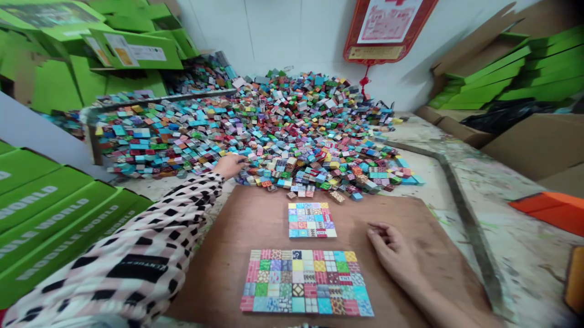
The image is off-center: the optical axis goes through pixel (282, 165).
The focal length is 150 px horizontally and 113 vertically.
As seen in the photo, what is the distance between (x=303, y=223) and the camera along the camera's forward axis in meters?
0.333

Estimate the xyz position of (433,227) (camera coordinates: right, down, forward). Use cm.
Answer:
(35.1, 19.0, 33.7)

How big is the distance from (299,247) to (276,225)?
0.077 meters

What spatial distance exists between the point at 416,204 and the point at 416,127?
2.190 ft

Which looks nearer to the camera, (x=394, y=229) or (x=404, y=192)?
(x=394, y=229)

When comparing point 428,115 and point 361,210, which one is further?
point 428,115

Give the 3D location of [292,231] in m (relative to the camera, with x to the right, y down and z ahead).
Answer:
(0.020, 0.192, 0.320)

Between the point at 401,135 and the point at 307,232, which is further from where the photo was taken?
the point at 401,135

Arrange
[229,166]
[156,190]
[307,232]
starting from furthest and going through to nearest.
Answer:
[156,190] > [229,166] > [307,232]

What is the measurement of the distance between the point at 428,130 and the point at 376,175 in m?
0.672

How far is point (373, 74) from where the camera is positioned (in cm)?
91.7

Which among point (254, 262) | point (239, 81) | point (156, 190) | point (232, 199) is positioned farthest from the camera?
point (239, 81)

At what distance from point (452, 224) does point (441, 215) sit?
0.031 meters

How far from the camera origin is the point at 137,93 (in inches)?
22.09

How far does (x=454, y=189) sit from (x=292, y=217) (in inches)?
19.25

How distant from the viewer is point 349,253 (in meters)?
0.281

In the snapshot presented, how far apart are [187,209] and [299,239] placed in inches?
9.59

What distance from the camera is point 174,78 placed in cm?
69.1

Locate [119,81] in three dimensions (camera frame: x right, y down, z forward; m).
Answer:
(-0.650, -0.446, 0.571)

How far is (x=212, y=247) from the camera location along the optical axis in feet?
1.034

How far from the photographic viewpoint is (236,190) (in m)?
0.449

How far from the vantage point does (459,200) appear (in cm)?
39.0

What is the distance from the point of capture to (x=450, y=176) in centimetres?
45.1
